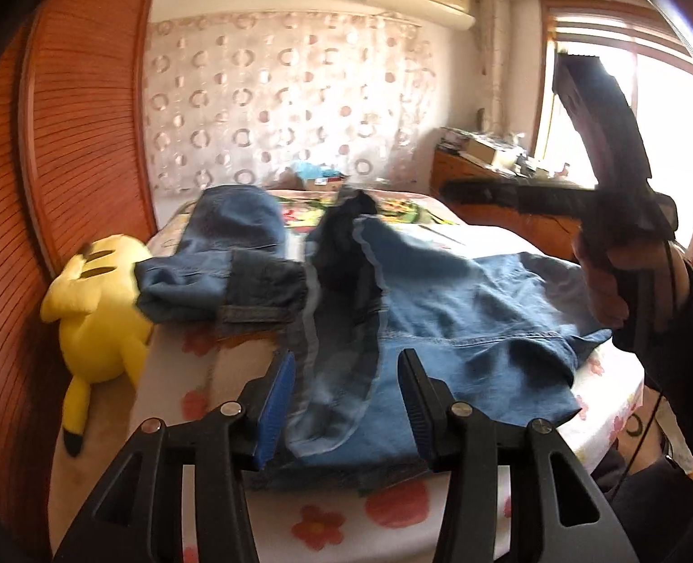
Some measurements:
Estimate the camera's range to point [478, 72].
179.9 centimeters
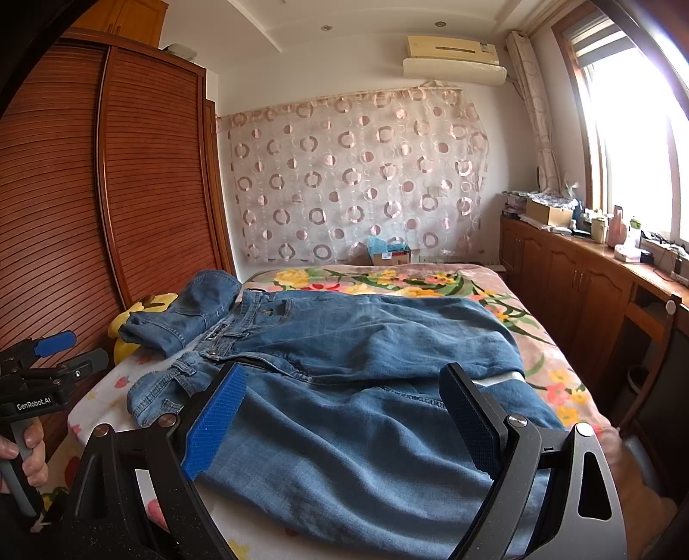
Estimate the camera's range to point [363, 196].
215.2 centimeters
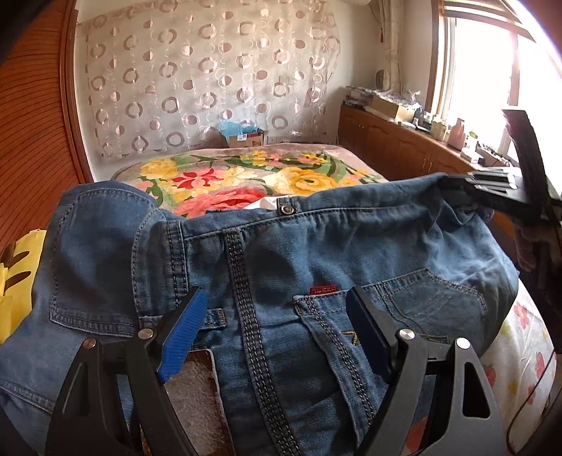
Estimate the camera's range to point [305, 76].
154.9 centimeters
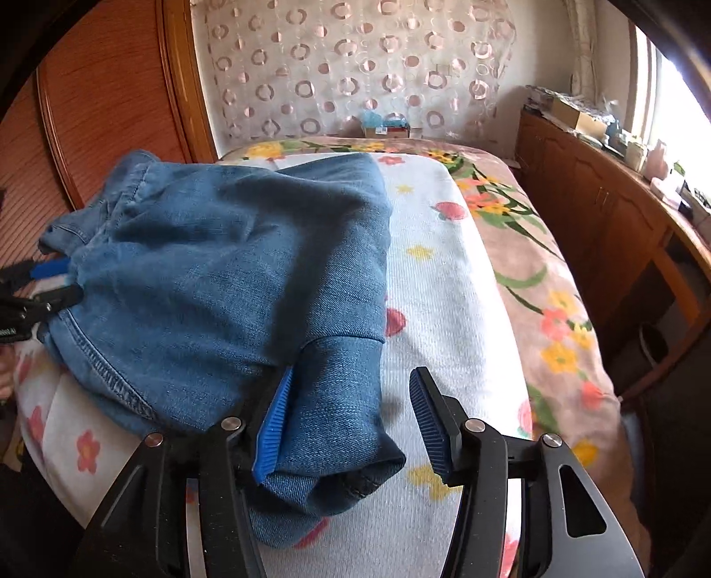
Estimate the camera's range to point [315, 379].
10.4 centimeters
